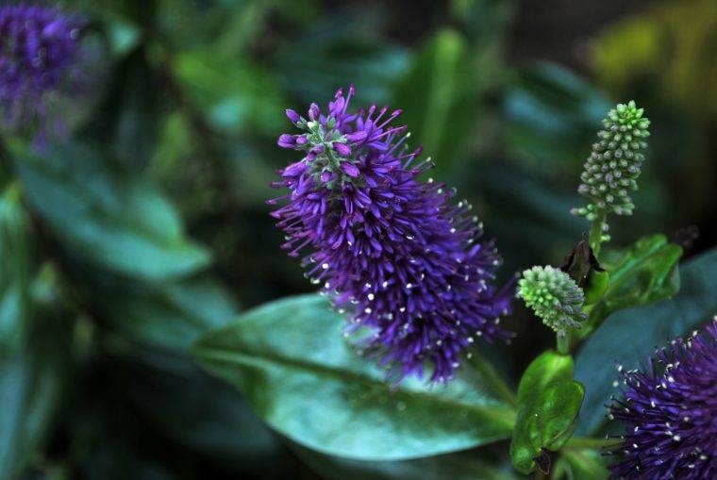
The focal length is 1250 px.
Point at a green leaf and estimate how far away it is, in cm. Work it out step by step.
Location: (344, 388)
Edges: (203, 338), (506, 437)
Span in the image = sqrt((506 - 203)^2 + (437 - 338)^2) = 319 px
True span ≈ 7.8 cm
Distance = focal length * true span / span in the image = 1250 * 7.8 / 319 = 30.6 cm
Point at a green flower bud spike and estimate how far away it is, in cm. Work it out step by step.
Location: (612, 168)
Edges: (595, 253), (633, 102)
Span in the image = sqrt((633 - 595)^2 + (253 - 102)^2) = 156 px
True span ≈ 3.0 cm
Distance = focal length * true span / span in the image = 1250 * 3.0 / 156 = 24.0 cm
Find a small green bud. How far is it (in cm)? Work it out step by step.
Location: (553, 297)
Edges: (525, 271), (580, 325)
Span in the image = sqrt((580 - 525)^2 + (325 - 271)^2) = 77 px
True span ≈ 1.5 cm
Distance = focal length * true span / span in the image = 1250 * 1.5 / 77 = 24.4 cm
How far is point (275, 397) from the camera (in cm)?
30.6
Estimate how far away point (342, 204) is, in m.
0.251
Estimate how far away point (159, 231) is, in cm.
38.9
